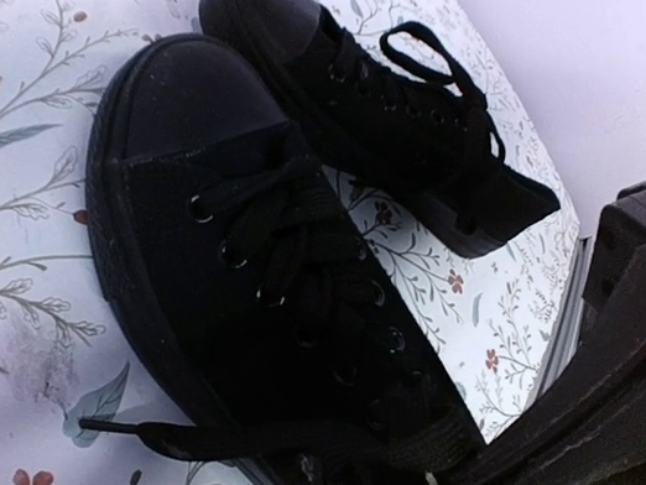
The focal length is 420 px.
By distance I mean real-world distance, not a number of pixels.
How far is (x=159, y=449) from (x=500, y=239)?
237mm

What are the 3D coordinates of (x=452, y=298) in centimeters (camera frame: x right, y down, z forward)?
(8.2, 3.5, 25.8)

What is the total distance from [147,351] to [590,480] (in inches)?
4.73

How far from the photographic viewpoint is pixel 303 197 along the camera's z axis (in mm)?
132

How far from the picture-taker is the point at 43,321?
0.357 ft

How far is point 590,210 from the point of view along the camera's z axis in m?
0.636

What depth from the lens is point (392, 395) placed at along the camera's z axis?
0.124 meters

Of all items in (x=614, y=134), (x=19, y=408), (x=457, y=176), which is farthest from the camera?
(x=614, y=134)

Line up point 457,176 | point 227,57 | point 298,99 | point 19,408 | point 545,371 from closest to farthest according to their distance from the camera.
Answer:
point 19,408, point 227,57, point 298,99, point 457,176, point 545,371

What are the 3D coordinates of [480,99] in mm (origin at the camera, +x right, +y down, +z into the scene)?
(86, -79, 212)

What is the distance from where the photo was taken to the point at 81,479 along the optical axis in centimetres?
9.8

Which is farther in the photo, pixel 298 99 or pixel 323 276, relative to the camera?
pixel 298 99

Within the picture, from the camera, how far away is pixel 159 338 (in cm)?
11.2

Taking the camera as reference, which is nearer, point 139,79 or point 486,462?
point 486,462

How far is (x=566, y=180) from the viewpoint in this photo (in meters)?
0.641

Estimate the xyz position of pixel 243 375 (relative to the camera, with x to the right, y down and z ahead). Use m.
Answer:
(-0.023, 0.038, 0.116)

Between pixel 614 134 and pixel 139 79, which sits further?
pixel 614 134

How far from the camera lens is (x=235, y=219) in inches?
4.81

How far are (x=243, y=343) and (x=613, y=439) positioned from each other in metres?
0.097

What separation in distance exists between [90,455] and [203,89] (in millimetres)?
121

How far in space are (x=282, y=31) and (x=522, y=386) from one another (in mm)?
292

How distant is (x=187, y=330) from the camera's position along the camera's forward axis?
4.42 inches

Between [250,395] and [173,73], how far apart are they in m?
0.103
